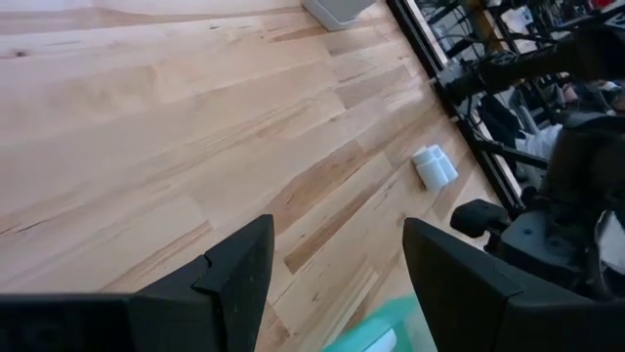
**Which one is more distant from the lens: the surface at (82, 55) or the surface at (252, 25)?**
surface at (252, 25)

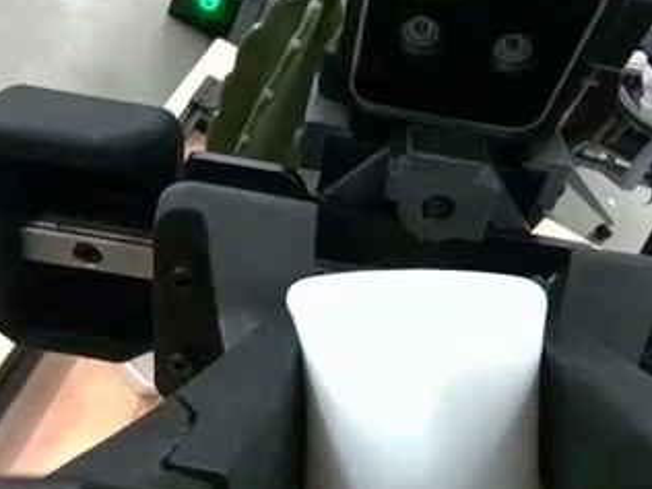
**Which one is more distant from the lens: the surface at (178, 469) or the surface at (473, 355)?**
surface at (473, 355)

